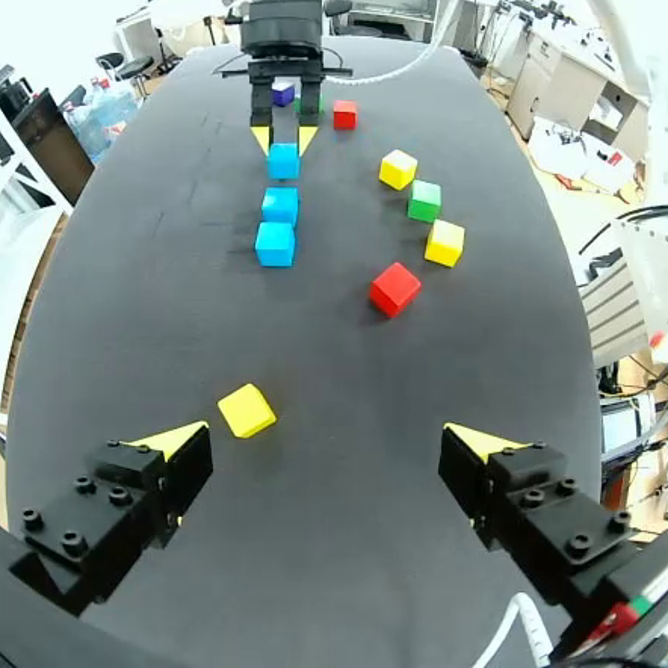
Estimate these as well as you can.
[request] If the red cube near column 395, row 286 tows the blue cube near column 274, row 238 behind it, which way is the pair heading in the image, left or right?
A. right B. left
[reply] A. right
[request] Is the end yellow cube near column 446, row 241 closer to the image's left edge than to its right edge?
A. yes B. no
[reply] B. no
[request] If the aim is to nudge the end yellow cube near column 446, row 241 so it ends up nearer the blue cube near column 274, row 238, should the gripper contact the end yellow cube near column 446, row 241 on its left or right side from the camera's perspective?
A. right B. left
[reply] A. right
